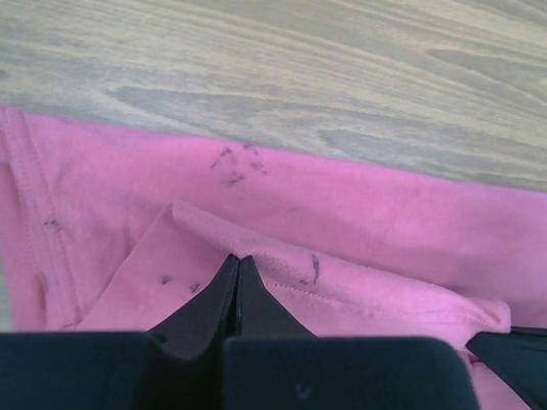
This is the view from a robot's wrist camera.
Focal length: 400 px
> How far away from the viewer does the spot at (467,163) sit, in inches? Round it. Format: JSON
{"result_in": 11}
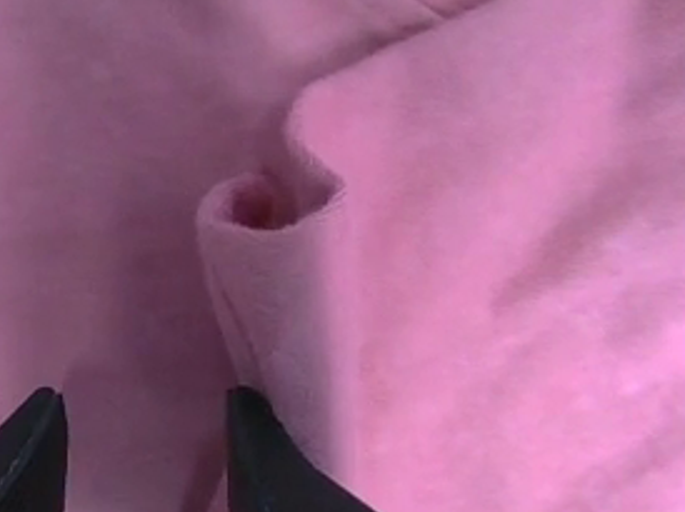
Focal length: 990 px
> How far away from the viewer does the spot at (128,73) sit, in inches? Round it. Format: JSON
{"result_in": 6}
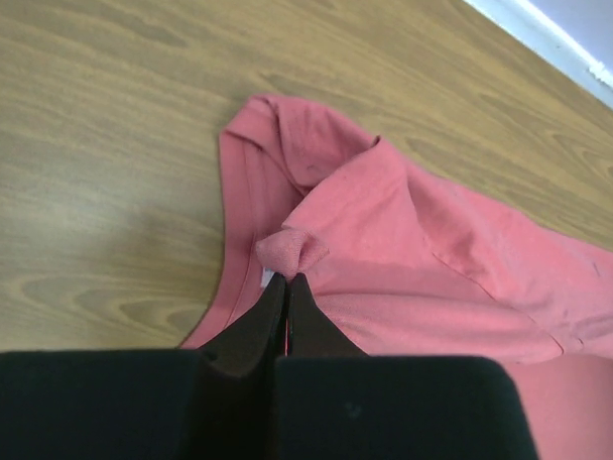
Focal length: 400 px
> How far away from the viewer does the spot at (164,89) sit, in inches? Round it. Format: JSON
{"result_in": 9}
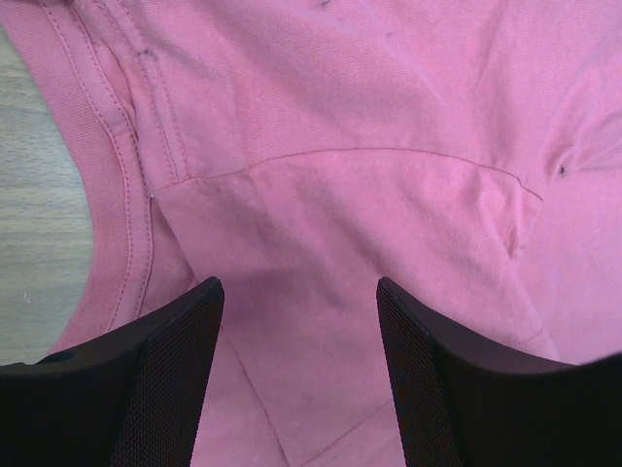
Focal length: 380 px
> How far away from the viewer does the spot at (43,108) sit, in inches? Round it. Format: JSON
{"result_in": 6}
